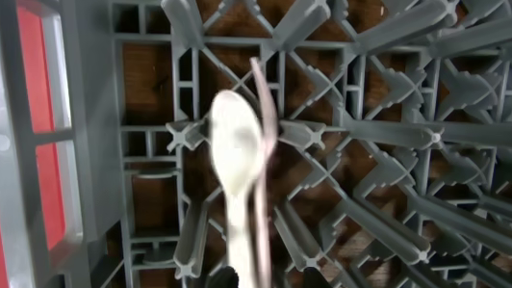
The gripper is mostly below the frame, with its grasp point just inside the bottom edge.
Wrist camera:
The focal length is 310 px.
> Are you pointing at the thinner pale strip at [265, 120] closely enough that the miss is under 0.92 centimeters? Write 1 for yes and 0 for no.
0
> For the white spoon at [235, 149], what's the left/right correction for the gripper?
Left by 1.9 centimeters.
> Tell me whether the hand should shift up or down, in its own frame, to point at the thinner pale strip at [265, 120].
Up.
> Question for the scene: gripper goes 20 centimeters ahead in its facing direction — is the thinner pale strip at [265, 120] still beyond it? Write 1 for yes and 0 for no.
0
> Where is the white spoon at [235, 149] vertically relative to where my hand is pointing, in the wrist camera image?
Up by 0.8 centimeters.
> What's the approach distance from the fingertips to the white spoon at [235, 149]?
9.0 centimeters.
